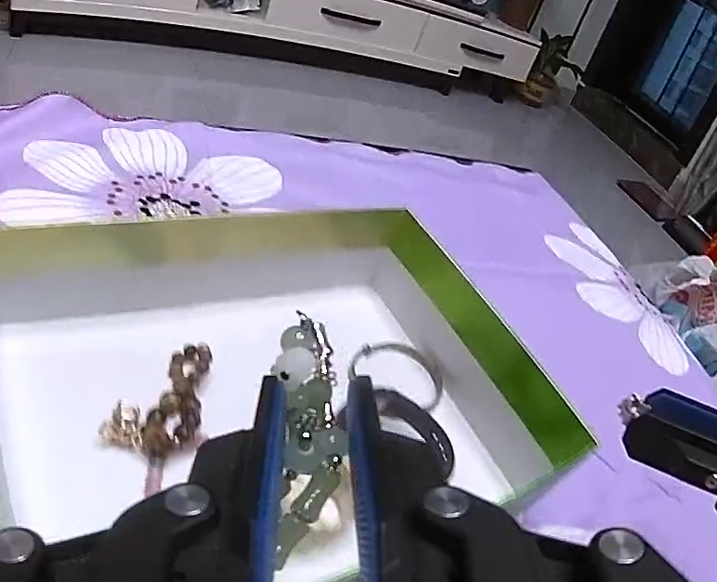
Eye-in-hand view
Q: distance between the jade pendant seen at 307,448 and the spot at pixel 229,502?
They're about 4.7 cm apart.

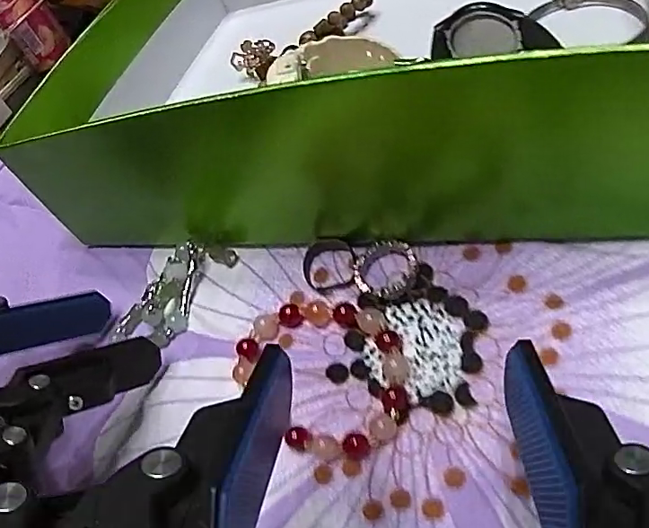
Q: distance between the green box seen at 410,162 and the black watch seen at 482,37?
They're about 9.2 cm apart.

